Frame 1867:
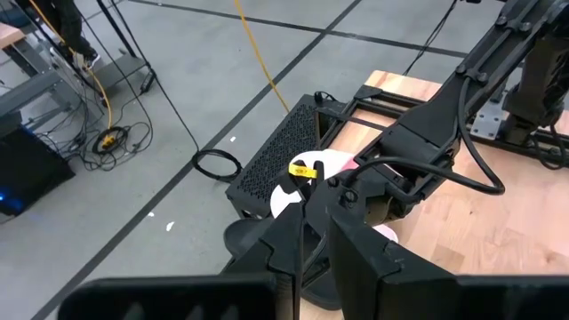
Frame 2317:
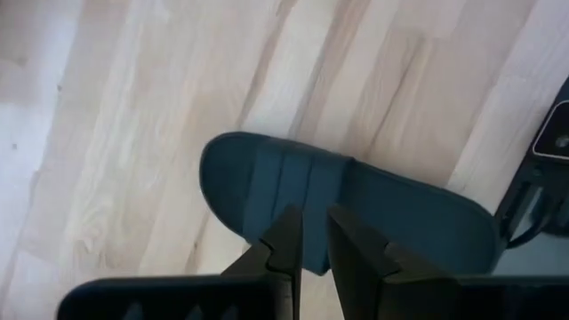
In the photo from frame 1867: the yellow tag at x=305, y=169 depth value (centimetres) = 40
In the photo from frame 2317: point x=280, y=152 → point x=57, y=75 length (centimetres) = 26
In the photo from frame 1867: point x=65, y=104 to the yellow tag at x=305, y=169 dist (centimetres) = 263
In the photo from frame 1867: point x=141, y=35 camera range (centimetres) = 350
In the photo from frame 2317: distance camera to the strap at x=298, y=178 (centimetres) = 20
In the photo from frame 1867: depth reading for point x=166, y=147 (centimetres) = 214
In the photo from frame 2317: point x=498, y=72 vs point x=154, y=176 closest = point x=498, y=72
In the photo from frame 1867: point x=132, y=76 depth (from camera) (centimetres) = 286
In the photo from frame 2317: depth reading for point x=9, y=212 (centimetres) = 32
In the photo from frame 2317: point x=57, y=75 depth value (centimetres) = 29
